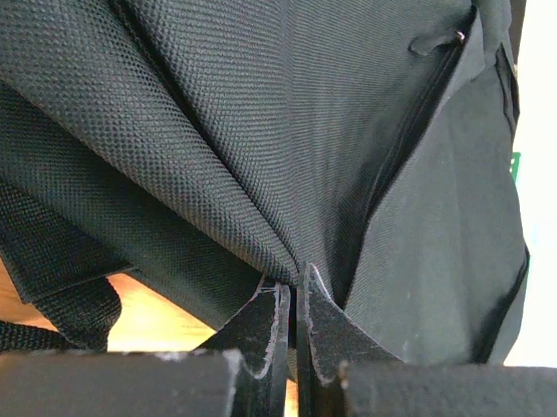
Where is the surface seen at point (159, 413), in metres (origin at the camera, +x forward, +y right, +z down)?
(0.031, -0.009, 0.015)

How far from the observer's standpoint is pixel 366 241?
221 mm

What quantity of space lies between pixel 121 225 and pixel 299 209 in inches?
2.26

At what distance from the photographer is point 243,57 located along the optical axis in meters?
0.118

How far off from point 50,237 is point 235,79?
0.067 m

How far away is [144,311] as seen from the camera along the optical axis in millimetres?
157

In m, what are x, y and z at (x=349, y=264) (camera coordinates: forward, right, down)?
(0.218, 0.036, 0.028)

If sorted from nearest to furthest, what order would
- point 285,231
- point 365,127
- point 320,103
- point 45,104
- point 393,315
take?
point 45,104
point 285,231
point 320,103
point 365,127
point 393,315

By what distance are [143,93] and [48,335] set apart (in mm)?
84

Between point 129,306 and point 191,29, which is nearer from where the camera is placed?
point 191,29

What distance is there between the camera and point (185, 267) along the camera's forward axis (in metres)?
0.135

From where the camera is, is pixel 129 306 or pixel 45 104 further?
pixel 129 306

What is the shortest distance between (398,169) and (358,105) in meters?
0.049

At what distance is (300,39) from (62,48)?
0.110 metres

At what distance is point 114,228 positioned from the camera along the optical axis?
12.3 cm

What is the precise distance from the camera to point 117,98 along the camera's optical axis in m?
0.088

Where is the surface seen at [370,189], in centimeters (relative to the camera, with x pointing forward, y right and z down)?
(23.7, 5.1, -1.0)

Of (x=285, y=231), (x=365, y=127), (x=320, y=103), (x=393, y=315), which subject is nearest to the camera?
(x=285, y=231)

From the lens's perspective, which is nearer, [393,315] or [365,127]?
[365,127]

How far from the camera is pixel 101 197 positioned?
4.67 inches

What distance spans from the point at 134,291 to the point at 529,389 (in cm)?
14.2

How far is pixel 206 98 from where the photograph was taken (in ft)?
0.344

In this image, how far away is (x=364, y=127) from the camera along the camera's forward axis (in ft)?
0.761
